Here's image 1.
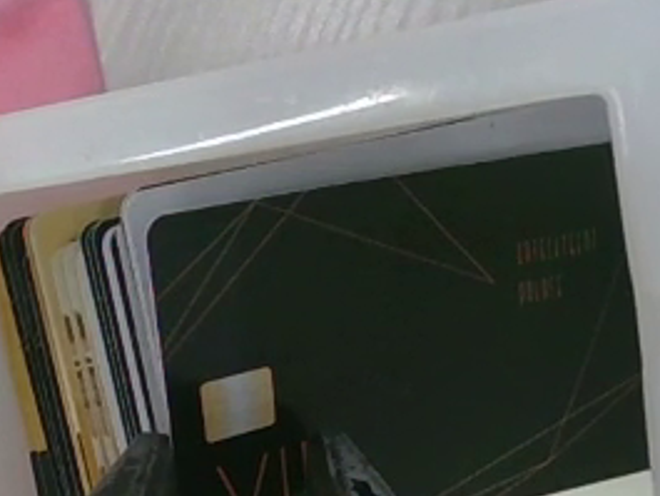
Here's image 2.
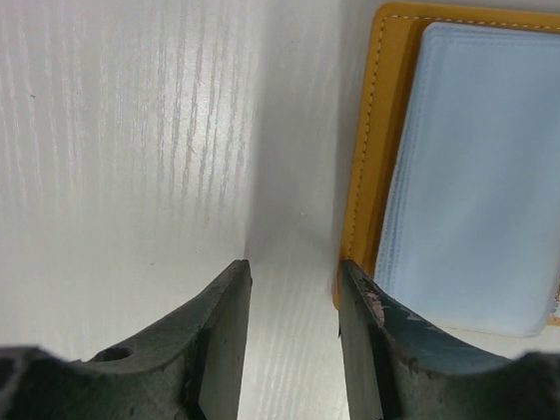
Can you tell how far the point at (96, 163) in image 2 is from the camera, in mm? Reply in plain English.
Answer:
Around 146 mm.
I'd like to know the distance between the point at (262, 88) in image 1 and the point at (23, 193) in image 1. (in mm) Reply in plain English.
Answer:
About 42 mm.
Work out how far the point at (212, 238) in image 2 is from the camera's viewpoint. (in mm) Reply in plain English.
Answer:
153 mm or so.
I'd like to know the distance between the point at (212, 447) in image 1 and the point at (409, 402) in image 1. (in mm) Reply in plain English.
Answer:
Approximately 30 mm.
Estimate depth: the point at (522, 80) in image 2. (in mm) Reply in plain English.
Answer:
Roughly 125 mm.
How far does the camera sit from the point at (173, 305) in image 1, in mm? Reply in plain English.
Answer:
I'd say 147 mm.
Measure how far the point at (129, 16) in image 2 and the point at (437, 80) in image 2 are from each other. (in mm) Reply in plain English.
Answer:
~93 mm
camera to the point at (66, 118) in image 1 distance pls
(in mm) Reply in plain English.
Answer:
Its depth is about 147 mm.
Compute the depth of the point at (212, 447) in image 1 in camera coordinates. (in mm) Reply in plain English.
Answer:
Roughly 149 mm from the viewpoint.
